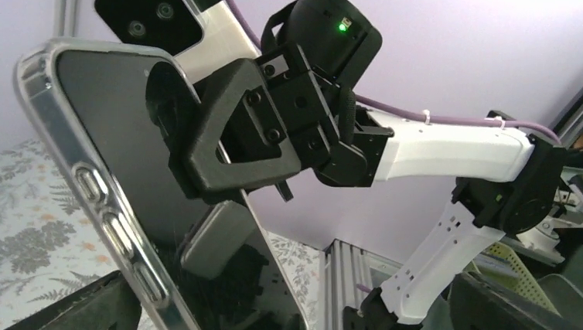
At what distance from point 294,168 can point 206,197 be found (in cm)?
6.5

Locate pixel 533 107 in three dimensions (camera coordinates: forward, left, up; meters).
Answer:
(0.679, -0.492, 0.118)

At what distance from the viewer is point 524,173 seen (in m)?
0.37

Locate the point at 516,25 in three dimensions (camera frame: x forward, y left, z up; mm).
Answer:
(619, -416, 259)

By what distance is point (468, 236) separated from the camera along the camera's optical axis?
1.404 feet

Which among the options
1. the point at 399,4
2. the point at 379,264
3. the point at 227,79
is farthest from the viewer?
the point at 379,264

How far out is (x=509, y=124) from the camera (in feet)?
1.24

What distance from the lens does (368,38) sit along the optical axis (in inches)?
9.70

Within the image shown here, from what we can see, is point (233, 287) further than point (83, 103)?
Yes

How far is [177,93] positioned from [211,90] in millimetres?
24

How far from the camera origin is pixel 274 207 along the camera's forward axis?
83.2 cm

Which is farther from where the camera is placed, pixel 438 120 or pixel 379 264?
pixel 379 264

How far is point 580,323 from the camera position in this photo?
0.83 m

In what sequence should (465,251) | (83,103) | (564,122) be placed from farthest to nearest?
(564,122) → (465,251) → (83,103)

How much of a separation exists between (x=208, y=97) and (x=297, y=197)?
685 mm

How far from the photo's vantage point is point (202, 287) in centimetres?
10.2

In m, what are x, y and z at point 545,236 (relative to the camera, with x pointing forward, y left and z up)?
(1.244, -0.951, -0.269)

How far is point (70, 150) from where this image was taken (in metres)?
0.08

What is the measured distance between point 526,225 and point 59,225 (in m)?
0.71

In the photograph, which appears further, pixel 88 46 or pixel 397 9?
pixel 397 9

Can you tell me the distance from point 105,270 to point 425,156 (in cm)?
51.8

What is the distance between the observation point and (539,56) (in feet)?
2.10

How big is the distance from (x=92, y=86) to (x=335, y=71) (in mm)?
191
